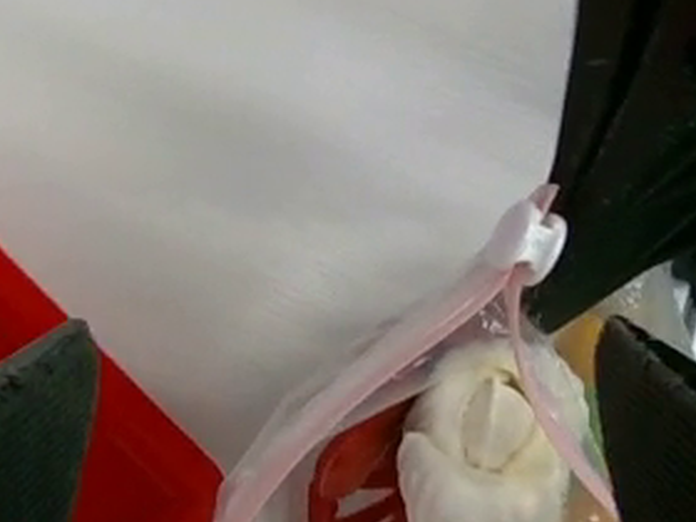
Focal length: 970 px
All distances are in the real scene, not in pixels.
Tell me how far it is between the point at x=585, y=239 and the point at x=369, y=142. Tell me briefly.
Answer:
approx 331 mm
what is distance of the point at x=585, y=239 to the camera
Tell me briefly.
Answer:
Close to 210 mm.
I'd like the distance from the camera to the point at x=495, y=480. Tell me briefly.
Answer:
It's roughly 237 mm from the lens.
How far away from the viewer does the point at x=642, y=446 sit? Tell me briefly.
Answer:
Roughly 128 mm from the viewpoint.
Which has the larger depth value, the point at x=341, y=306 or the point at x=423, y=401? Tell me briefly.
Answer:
The point at x=341, y=306 is deeper.
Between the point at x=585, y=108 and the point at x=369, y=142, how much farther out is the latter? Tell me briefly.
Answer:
Around 335 mm, I think.
